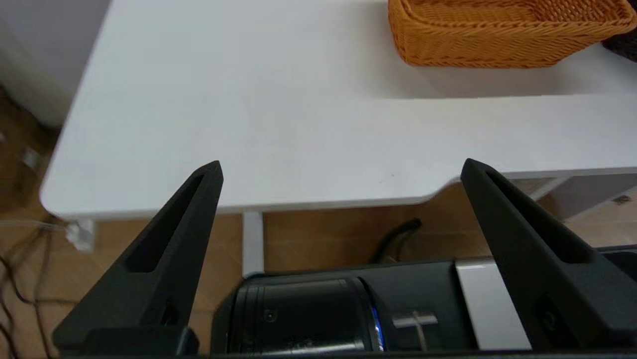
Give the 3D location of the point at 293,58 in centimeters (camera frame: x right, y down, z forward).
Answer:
(-4.1, -16.8, 43.1)

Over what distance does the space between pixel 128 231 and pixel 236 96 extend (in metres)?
0.929

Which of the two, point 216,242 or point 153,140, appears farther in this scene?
point 216,242

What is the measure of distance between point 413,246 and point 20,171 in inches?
51.78

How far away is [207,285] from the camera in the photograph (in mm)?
930

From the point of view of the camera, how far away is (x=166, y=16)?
455 mm

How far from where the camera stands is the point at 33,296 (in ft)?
3.240

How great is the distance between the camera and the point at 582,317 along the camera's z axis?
0.066 meters

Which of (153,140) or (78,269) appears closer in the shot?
(153,140)

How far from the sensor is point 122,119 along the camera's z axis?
0.369 m

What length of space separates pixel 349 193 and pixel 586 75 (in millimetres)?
403

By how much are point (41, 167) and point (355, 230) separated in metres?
1.178

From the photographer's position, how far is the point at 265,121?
0.380 meters

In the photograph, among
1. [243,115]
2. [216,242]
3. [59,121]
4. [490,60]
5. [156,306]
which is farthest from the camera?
[59,121]

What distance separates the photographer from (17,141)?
108.2 centimetres

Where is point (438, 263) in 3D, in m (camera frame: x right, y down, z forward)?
(0.115, 0.080, 0.322)

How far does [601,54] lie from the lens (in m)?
0.479

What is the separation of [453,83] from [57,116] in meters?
1.304

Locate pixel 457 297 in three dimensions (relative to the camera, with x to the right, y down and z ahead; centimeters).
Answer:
(12.9, 10.9, 30.7)

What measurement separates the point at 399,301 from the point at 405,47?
0.309 meters

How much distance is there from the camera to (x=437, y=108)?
0.407 metres

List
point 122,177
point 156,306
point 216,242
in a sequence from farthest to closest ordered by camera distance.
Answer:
point 216,242, point 122,177, point 156,306
